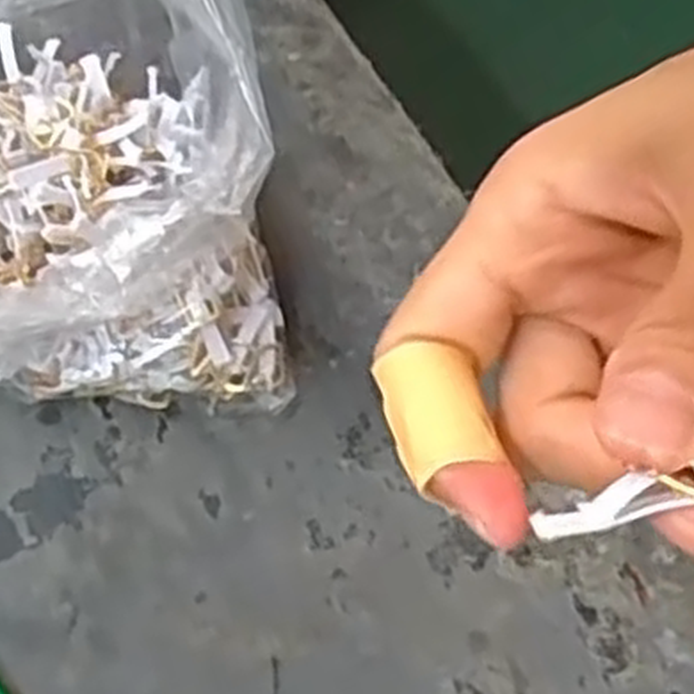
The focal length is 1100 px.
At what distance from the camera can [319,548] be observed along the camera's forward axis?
0.357 metres

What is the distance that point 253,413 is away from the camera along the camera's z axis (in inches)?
14.87

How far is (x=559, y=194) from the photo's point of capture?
198 mm

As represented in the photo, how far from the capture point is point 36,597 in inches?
13.84

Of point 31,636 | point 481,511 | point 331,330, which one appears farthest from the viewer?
point 331,330

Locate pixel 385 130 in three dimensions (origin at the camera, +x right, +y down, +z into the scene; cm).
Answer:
(1.5, -8.4, 42.4)

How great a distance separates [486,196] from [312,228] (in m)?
0.210

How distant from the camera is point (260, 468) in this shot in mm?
369

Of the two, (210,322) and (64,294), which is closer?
(64,294)

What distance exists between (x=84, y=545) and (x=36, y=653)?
0.036m

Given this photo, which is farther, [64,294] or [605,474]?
[64,294]

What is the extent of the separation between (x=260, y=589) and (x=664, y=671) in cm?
12.5

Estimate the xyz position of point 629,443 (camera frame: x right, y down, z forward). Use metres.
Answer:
(0.040, 0.014, 0.157)

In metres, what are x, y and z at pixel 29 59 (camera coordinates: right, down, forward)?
(-0.113, -0.102, 0.384)

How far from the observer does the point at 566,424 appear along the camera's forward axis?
194 millimetres

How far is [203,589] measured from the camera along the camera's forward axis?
35.2 centimetres

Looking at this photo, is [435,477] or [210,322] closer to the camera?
[435,477]

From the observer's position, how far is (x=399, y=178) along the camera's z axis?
0.410 m

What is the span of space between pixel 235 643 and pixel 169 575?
0.031 m

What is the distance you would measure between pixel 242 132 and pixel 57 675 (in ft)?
0.587

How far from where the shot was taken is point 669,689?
33.4 cm

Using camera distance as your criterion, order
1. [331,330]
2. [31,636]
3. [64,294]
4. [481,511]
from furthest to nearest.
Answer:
1. [331,330]
2. [31,636]
3. [64,294]
4. [481,511]

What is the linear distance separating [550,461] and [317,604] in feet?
0.558
